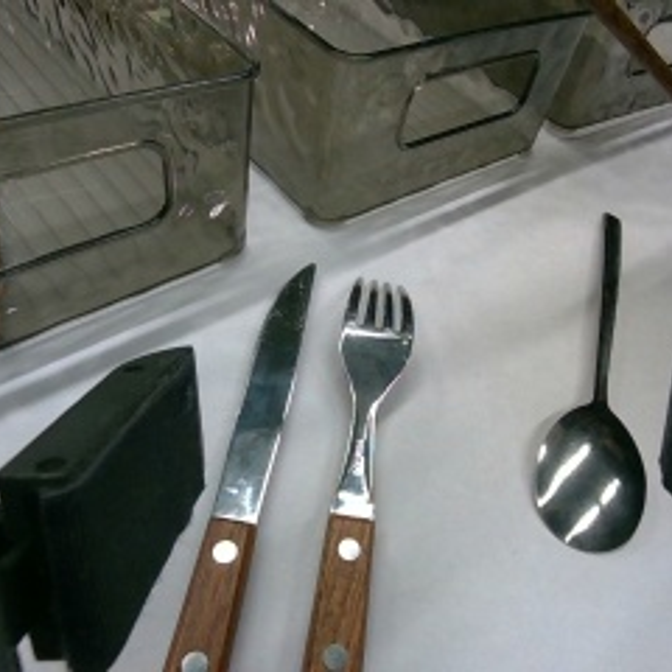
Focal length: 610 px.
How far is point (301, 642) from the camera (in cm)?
15.6
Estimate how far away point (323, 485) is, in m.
0.186
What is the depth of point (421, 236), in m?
0.271
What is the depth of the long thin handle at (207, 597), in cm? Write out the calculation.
Real size ~ 1.3 cm
Endpoints: (187, 592), (239, 605)
Size in the image = sqrt((239 - 187)**2 + (605 - 592)**2) = 54 px
Distance from the camera = focal length * real size / size in the image = 610 * 1.3 / 54 = 14.7 cm
